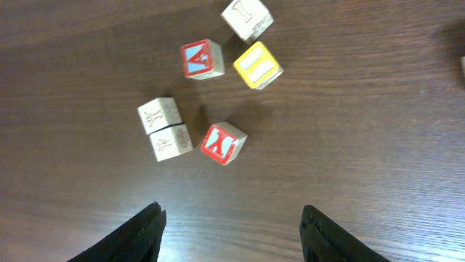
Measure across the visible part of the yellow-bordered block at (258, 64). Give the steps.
True size: about 3.1 cm
Endpoints: (243, 78), (271, 55)
Size in pixels = sqrt((271 - 243)^2 + (78 - 55)^2) = 36 px
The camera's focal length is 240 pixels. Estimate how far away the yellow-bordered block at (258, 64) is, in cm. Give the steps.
Distance from the camera = focal length * true size / size in pixels = 240 * 3.1 / 36 = 20.7 cm
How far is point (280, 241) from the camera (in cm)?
24.8
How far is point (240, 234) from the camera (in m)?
0.263
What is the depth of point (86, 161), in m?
0.329
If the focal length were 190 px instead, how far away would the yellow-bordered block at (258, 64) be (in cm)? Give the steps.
Distance from the camera = focal length * true size / size in pixels = 190 * 3.1 / 36 = 16.4 cm
